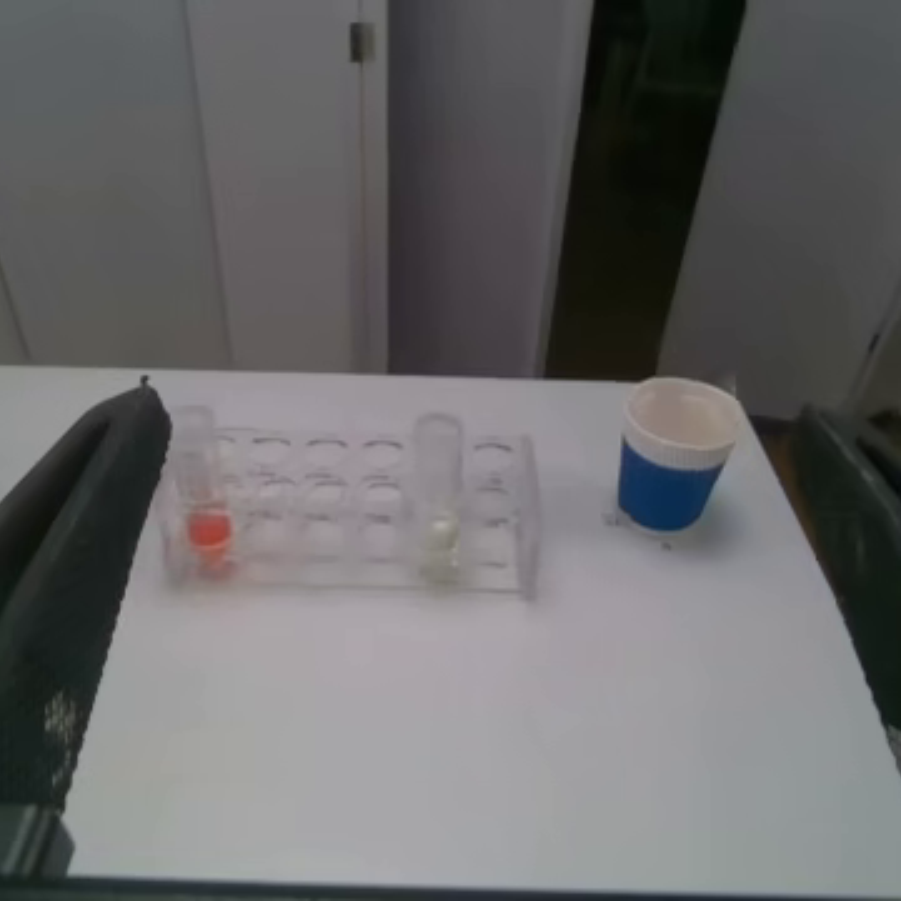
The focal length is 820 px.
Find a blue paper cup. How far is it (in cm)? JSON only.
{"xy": [684, 414], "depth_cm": 54.0}
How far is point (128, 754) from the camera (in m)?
0.437
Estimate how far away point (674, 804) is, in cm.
41.9
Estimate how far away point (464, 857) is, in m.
0.398
